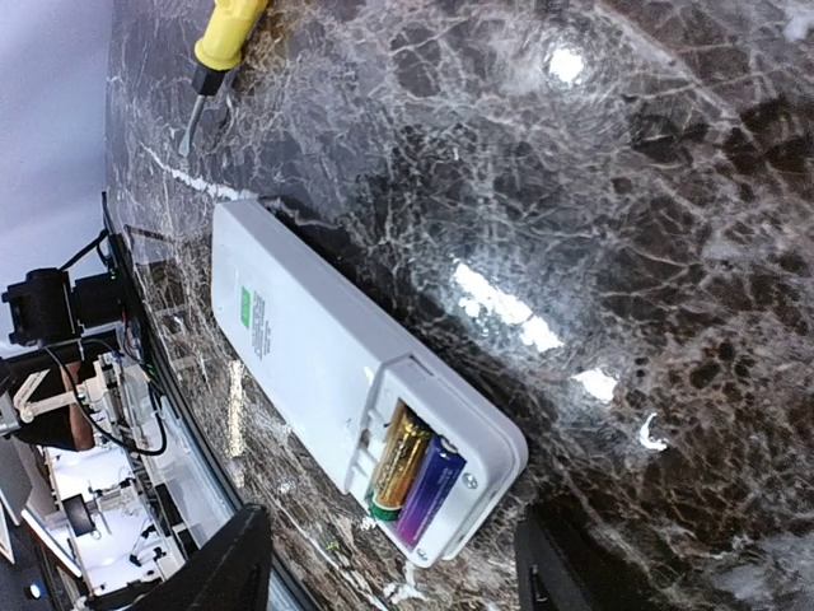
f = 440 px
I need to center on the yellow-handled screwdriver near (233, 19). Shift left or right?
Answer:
Left!
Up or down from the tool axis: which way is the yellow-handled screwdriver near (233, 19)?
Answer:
The gripper should go up.
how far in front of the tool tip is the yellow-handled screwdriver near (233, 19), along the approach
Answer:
Something like 9.0 centimetres.
